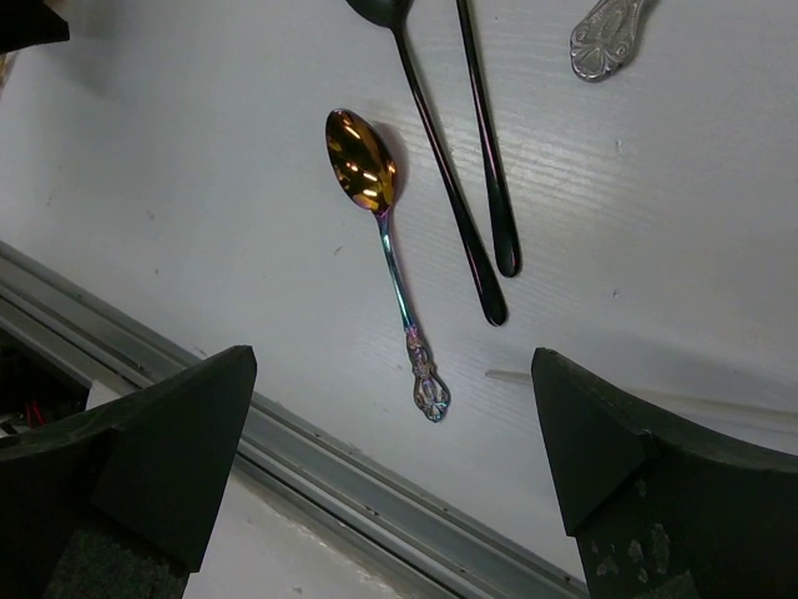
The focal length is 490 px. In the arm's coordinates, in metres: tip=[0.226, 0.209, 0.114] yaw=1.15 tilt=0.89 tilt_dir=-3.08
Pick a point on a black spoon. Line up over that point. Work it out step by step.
Black spoon: at (483, 275)
Where the gripper would land: (498, 316)
Error right in the picture ≈ -0.007 m
Error up in the picture ≈ 0.019 m
Picture right, in the arm's axes = (cos(yaw), sin(yaw)) = (cos(1.15), sin(1.15)) = (0.408, 0.913)
Picture up, in the arm's axes = (-sin(yaw), cos(yaw)) = (-0.913, 0.408)
Move = error right × picture right + error up × picture up = -0.007 × (0.408, 0.913) + 0.019 × (-0.913, 0.408) = (-0.020, 0.001) m
Target = tip + move = (0.226, 0.209) + (-0.020, 0.001) = (0.206, 0.210) m
Length of the move = √((-0.020)² + 0.001²) = 0.02002 m
Already lined up (within 0.02 m)? 0.02002 ≥ 0.02, so no
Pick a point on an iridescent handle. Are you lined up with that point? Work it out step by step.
Iridescent handle: at (430, 393)
Where the gripper would land: (498, 316)
Error right in the picture ≈ -0.035 m
Error up in the picture ≈ -0.043 m
Picture right, in the arm's axes = (cos(yaw), sin(yaw)) = (cos(1.15), sin(1.15)) = (0.408, 0.913)
Picture up, in the arm's axes = (-sin(yaw), cos(yaw)) = (-0.913, 0.408)
Move = error right × picture right + error up × picture up = -0.035 × (0.408, 0.913) + (-0.043) × (-0.913, 0.408) = (0.025, -0.049) m
Target = tip + move = (0.226, 0.209) + (0.025, -0.049) = (0.251, 0.160) m
Length of the move = √(0.025² + (-0.049)²) = 0.055 m
Lined up (within 0.02 m)? 0.055 ≥ 0.02, so no
